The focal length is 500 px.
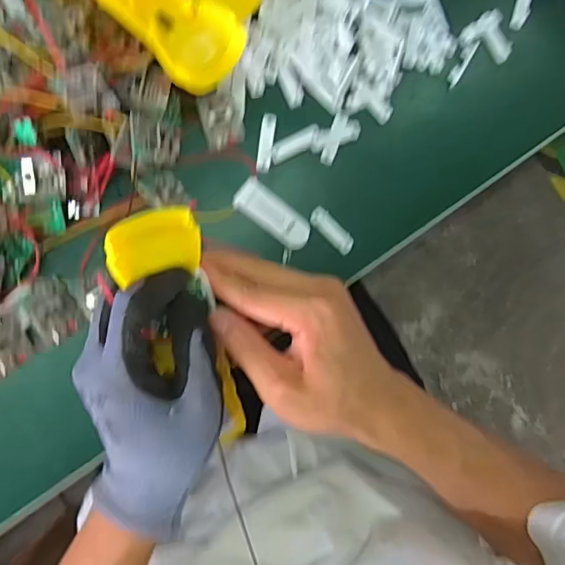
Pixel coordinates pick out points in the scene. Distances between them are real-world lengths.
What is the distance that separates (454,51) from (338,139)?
0.117 m

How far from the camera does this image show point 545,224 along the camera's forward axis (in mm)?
1136

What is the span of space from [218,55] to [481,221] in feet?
3.134

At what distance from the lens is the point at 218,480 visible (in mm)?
403

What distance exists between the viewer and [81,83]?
10.73 inches

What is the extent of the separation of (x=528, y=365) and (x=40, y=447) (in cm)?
109.9

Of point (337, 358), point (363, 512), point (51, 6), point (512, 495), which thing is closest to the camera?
point (337, 358)

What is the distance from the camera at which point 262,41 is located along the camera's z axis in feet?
1.122

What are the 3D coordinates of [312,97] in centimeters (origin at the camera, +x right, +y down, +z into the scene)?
(2.2, -13.6, 35.6)

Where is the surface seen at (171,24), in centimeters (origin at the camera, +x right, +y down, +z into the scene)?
(-7.0, -16.2, 30.6)

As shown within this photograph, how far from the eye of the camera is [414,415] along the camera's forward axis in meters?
0.313

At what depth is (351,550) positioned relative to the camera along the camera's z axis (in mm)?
360

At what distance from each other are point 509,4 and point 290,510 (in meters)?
0.429

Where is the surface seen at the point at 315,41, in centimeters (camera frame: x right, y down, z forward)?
(2.4, -17.1, 34.3)

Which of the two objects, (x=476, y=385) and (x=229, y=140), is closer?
(x=229, y=140)

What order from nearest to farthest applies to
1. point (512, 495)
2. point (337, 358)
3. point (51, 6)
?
point (337, 358), point (51, 6), point (512, 495)

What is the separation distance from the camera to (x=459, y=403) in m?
1.125

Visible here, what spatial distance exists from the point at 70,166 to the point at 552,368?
1174 millimetres

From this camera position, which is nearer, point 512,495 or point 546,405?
point 512,495

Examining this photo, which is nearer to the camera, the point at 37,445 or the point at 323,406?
the point at 323,406

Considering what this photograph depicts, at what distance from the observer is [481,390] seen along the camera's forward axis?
1133 mm

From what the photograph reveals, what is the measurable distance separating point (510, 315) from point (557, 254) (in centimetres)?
18.4

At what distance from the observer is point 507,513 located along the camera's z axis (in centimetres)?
34.1
